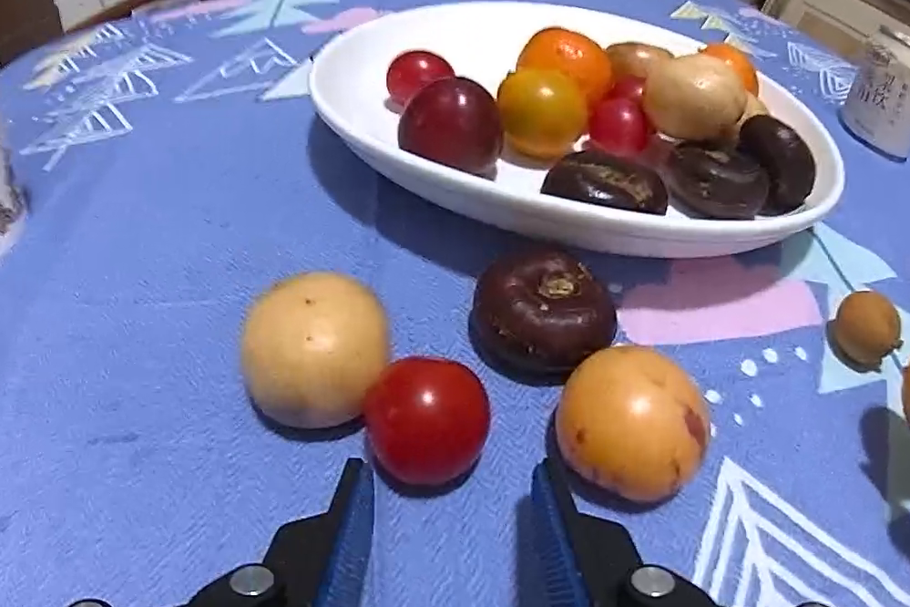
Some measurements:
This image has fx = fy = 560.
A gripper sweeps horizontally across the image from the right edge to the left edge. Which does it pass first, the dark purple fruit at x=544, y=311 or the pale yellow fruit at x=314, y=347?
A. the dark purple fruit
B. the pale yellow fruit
A.

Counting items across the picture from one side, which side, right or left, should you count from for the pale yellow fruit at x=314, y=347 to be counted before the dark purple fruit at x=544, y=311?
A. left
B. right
A.

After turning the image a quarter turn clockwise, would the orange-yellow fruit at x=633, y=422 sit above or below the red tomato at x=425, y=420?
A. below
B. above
A.

